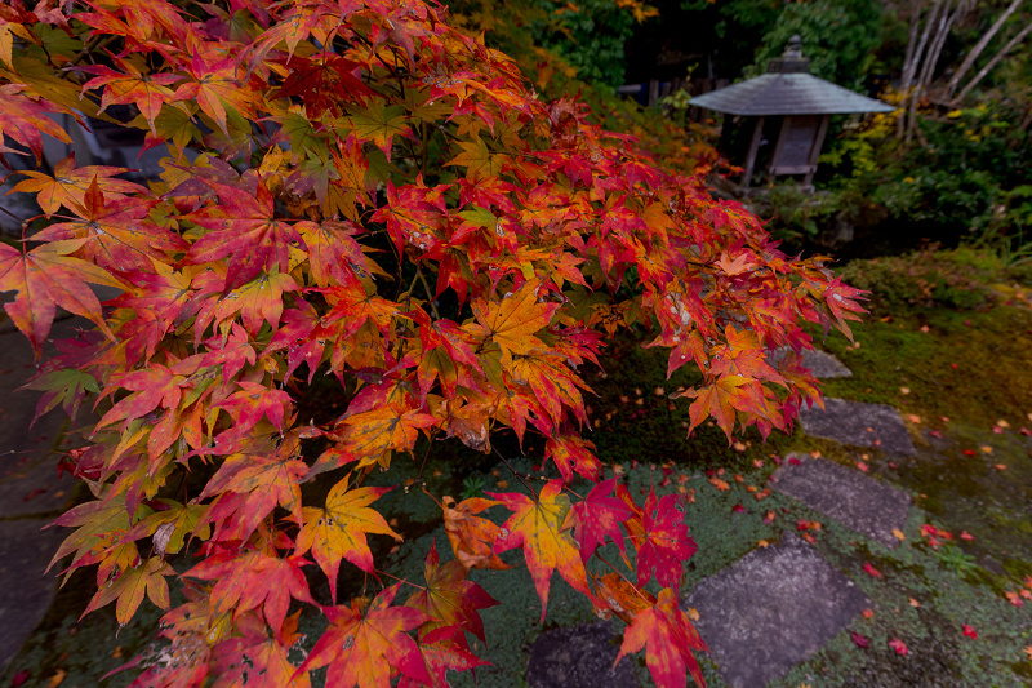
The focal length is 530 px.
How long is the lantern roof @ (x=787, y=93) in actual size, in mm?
1111 millimeters

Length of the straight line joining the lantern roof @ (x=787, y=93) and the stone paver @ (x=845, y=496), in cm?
237.1 centimeters

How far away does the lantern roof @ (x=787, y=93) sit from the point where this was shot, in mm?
2900 millimeters

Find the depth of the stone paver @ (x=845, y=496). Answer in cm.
145.8 centimeters

